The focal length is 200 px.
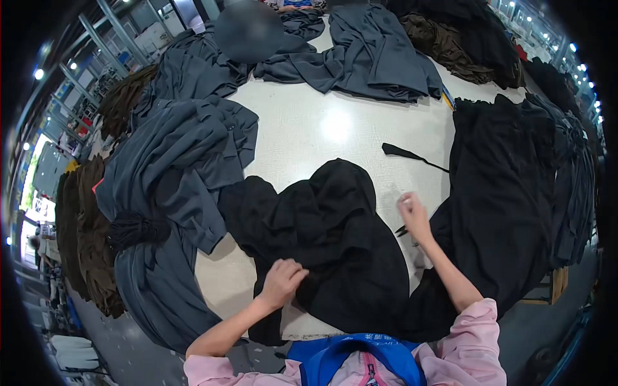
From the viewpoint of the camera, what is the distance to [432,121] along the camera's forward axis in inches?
23.27

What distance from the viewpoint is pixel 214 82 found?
74.4 centimetres

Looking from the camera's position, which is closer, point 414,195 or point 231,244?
point 414,195

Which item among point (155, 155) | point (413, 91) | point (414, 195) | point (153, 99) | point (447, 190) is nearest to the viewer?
point (414, 195)

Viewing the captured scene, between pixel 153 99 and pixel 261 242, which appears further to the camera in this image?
pixel 153 99

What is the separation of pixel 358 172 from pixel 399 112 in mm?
349

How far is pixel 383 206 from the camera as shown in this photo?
519 mm

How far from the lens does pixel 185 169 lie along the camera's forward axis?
50.1 cm

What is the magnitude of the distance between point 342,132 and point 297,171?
0.203 meters

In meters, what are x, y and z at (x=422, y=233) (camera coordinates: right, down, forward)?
(0.225, 0.063, 0.345)

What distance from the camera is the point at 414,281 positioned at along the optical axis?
1.412 feet

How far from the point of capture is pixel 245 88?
0.763 m

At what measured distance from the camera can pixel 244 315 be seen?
33.8 centimetres

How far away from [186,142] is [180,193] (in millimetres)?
144

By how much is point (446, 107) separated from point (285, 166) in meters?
0.699

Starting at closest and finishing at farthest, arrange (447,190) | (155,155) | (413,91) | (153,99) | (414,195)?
(414,195), (155,155), (447,190), (413,91), (153,99)

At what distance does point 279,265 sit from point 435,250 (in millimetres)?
317

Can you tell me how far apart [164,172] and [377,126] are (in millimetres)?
683

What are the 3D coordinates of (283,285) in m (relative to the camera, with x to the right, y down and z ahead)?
(-0.050, 0.166, 0.370)

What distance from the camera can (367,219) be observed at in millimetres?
471

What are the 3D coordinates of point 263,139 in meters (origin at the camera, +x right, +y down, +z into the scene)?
(-0.159, -0.214, 0.652)

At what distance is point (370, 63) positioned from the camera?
63.6 centimetres

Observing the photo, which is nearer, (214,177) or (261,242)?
(261,242)
